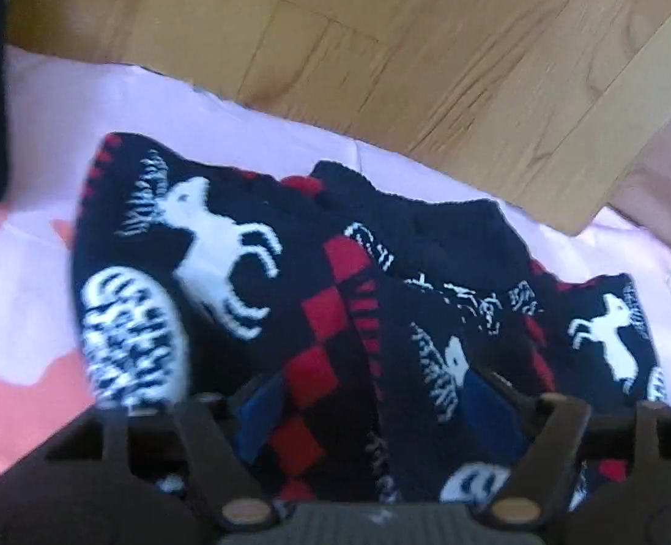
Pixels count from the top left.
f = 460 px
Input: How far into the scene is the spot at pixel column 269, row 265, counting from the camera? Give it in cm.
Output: About 19.3 centimetres
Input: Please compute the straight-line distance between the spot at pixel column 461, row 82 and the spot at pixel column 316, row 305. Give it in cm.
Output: About 22.8 centimetres
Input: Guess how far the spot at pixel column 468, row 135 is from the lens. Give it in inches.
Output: About 14.0 inches
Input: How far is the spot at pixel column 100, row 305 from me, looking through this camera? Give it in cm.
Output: About 13.7 centimetres
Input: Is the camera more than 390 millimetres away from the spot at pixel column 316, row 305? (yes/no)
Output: No
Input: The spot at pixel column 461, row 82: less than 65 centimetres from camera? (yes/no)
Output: Yes
